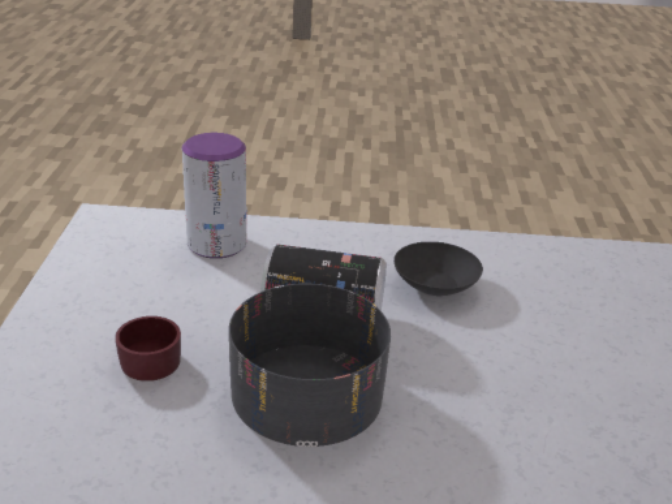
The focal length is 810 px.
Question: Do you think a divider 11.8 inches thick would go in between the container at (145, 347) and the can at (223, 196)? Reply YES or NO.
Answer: NO

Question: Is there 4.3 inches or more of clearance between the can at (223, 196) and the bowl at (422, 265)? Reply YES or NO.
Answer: YES

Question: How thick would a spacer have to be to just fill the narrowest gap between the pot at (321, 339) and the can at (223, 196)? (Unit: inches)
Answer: 6.5

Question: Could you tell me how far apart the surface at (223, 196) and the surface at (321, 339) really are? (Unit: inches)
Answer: 7.7

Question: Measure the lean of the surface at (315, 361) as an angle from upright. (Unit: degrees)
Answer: 90

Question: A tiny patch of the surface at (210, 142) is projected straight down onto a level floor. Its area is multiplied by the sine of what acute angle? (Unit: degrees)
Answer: 90

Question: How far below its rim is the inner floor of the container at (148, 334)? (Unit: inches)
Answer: 0.9

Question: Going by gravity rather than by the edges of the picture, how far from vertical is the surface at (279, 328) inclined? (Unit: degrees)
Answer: 1

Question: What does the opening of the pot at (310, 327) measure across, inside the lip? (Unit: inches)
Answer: 5.1

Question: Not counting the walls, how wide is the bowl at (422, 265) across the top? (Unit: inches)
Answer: 3.5

